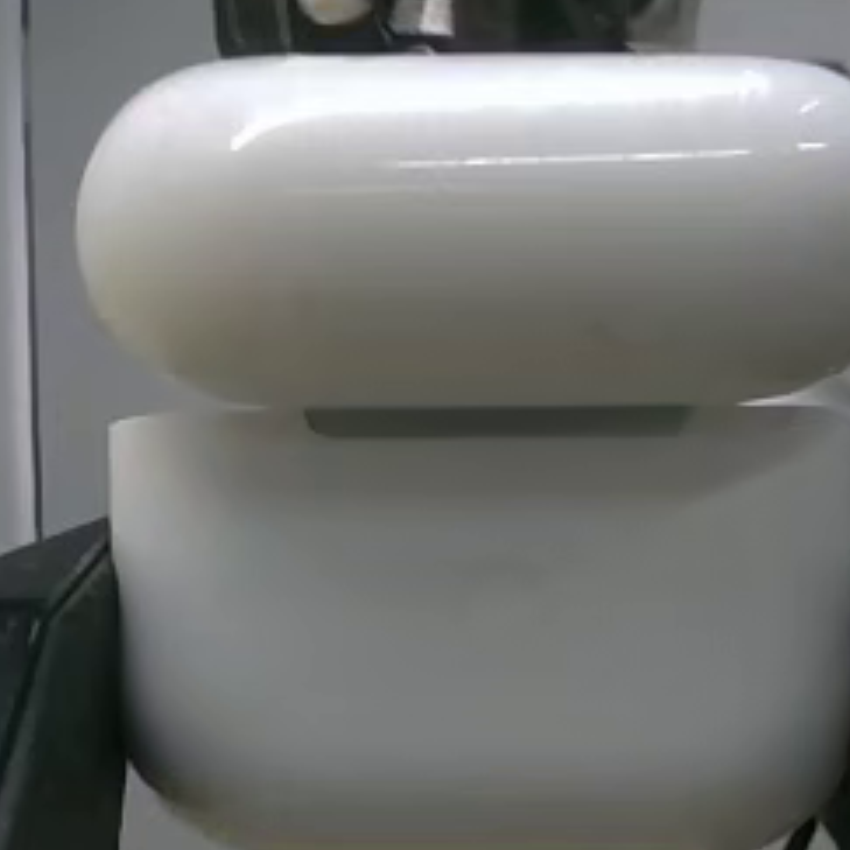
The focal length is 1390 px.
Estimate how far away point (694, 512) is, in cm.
8.6
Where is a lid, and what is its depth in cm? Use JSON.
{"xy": [505, 222], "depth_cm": 7.5}
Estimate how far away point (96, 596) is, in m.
0.087
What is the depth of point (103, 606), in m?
0.089
